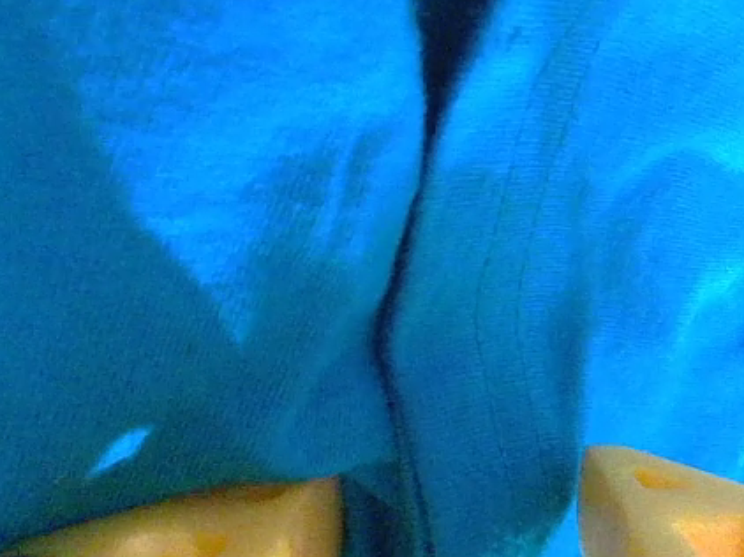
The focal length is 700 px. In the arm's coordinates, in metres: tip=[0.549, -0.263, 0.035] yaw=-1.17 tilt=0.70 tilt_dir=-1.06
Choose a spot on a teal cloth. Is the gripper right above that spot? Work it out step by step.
Teal cloth: at (473, 330)
Going straight down, the gripper lands at: (449, 480)
Error right in the picture ~ 0.004 m
Error up in the picture ~ 0.022 m
Picture right, in the arm's axes = (cos(yaw), sin(yaw)) = (cos(-1.17), sin(-1.17)) = (0.390, -0.921)
Picture up, in the arm's axes = (-sin(yaw), cos(yaw)) = (0.921, 0.390)
Move = error right * picture right + error up * picture up = 0.004 * (0.390, -0.921) + 0.022 * (0.921, 0.390) = (0.022, 0.005) m
Goal = tip + move = (0.549, -0.263) + (0.022, 0.005) = (0.571, -0.258) m
Length of the move = sqrt(0.022**2 + 0.005**2) = 0.023 m
Lined up (within 0.02 m)? 0.023 >= 0.02, so no
